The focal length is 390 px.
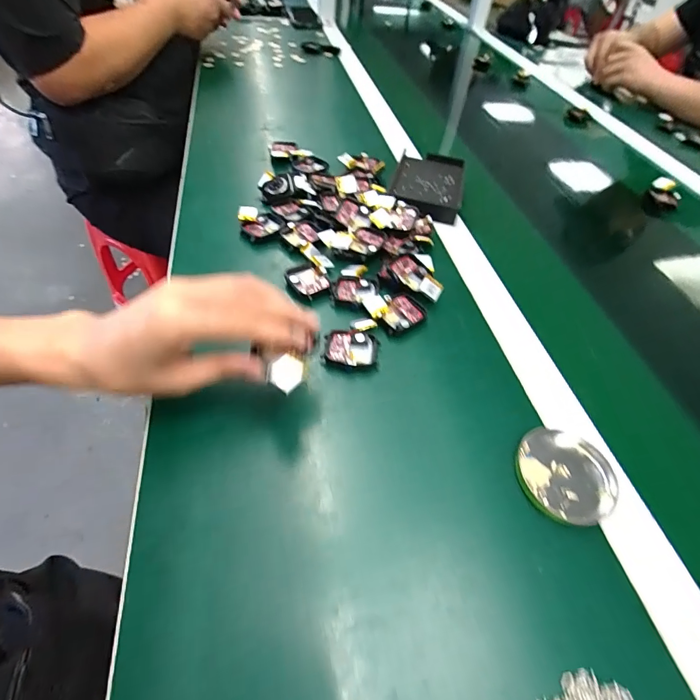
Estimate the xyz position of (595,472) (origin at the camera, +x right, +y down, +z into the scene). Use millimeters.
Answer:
(178, 89, 283)

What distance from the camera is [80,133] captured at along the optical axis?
26.16 inches

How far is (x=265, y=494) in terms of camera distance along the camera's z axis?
261 mm

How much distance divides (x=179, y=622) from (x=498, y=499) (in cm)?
21.1

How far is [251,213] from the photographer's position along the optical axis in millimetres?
436

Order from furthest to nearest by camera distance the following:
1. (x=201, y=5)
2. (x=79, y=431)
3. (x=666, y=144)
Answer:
1. (x=79, y=431)
2. (x=666, y=144)
3. (x=201, y=5)

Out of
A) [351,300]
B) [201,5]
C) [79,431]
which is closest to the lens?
[351,300]

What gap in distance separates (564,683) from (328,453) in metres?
0.181

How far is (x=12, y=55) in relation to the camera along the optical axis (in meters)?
0.595

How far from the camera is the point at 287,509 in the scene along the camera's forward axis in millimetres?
255

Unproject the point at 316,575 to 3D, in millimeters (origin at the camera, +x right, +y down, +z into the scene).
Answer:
(-20, 135, 233)

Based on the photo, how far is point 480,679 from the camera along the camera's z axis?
0.682 feet

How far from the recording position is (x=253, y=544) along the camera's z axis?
0.242 metres

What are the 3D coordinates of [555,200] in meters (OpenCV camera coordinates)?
(0.606, -0.441, 1.153)

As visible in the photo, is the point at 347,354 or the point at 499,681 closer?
the point at 499,681

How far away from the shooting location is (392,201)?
1.474 ft

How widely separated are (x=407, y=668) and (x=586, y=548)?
0.134 m

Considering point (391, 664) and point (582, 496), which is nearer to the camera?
point (391, 664)

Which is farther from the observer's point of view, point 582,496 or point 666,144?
point 666,144

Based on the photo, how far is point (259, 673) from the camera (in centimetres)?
20.4

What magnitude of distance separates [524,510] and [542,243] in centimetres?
35.2

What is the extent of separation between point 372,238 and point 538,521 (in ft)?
0.976

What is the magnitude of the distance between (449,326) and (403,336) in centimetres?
5.1
